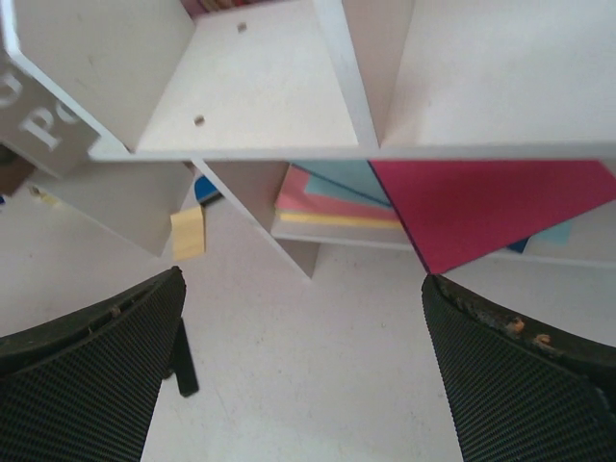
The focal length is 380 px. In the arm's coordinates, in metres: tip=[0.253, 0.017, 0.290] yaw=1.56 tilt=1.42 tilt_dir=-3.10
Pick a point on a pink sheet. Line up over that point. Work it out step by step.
Pink sheet: pixel (463, 211)
Going straight down, the gripper lands at: (398, 388)
Error right in the image ≈ 0.079 m
Error up in the image ≈ 0.104 m
Image right, in the arm's axes = (cos(yaw), sin(yaw)) = (cos(1.56), sin(1.56)) = (0.011, 1.000)
Image up, in the arm's axes = (-sin(yaw), cos(yaw)) = (-1.000, 0.011)
Move = error right × image right + error up × image up = 0.079 × (0.011, 1.000) + 0.104 × (-1.000, 0.011) = (-0.103, 0.080) m
Target = tip + move = (0.253, 0.017) + (-0.103, 0.080) = (0.150, 0.097) m
Distance to move = √((-0.103)² + 0.080²) = 0.130 m
Lined up before moving (within 0.02 m)? 0.130 ≥ 0.02, so no
